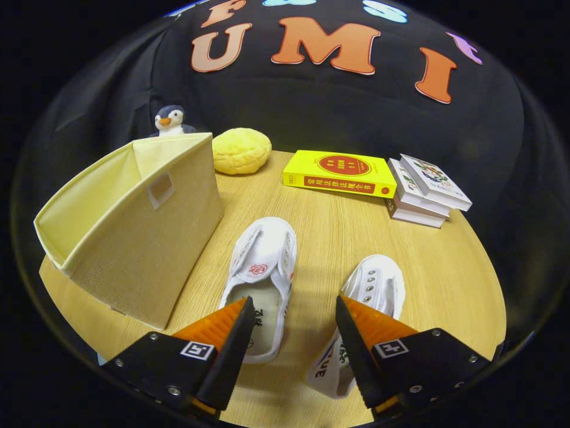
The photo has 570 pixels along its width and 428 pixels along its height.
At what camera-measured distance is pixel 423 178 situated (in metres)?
0.379

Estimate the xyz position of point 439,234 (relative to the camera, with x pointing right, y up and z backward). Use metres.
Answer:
(0.375, -0.053, -0.365)

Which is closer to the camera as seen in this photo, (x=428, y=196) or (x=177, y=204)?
(x=177, y=204)

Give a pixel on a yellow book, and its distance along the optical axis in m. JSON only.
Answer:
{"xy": [340, 172], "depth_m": 0.430}

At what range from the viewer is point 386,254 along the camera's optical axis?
30.2 centimetres

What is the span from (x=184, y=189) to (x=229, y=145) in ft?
0.852

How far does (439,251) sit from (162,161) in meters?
0.580

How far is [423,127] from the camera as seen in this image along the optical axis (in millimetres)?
502

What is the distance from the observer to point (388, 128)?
0.554 m

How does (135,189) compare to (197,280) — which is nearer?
(135,189)

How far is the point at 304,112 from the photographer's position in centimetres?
60.2

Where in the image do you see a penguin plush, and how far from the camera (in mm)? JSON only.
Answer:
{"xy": [170, 121], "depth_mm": 449}

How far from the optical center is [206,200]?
0.279m

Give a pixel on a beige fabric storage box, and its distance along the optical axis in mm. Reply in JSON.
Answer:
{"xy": [134, 232], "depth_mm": 135}

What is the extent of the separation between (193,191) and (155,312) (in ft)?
0.595

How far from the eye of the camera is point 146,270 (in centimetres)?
15.4

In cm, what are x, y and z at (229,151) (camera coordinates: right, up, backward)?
(-13.1, 16.7, -42.3)

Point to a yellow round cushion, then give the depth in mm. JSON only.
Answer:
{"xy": [240, 151], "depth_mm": 427}

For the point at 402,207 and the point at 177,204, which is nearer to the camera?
the point at 177,204

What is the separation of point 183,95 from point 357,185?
870 mm

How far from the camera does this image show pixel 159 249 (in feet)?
0.579
